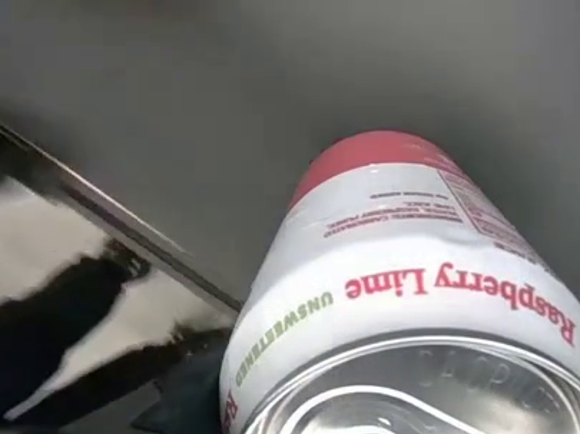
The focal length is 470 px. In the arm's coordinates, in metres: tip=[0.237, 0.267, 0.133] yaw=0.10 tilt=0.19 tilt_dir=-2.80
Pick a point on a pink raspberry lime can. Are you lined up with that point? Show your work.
Pink raspberry lime can: pixel (420, 357)
Going straight down, the gripper lands at: (400, 339)
Error right in the picture ~ 0.005 m
Error up in the picture ~ 0.024 m (measured parallel to the ground, though from here the point appears below the landing spot)
Picture right, in the arm's axes = (cos(yaw), sin(yaw)) = (cos(0.10), sin(0.10)) = (0.995, 0.100)
Picture up, in the arm's axes = (-sin(yaw), cos(yaw)) = (-0.100, 0.995)
Move = error right * picture right + error up * picture up = 0.005 * (0.995, 0.100) + 0.024 * (-0.100, 0.995) = (0.003, 0.024) m
New position = tip + move = (0.237, 0.267) + (0.003, 0.024) = (0.240, 0.291) m
Length of the move = sqrt(0.003**2 + 0.024**2) = 0.024 m
Lined up (within 0.02 m)? 0.024 >= 0.02, so no
